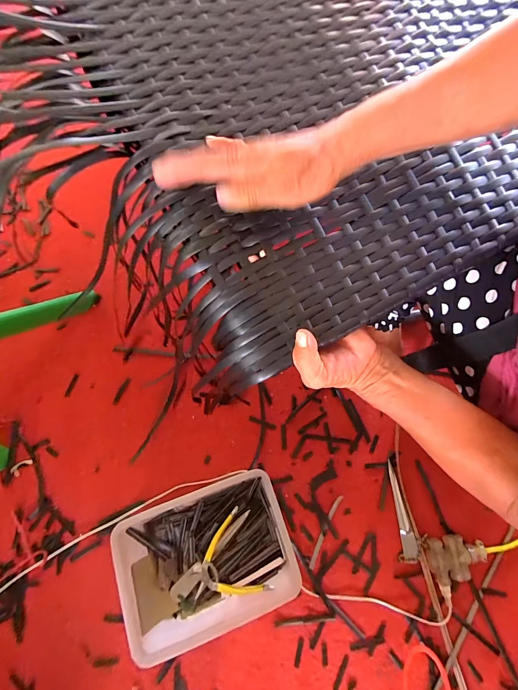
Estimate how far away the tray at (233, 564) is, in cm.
55.2
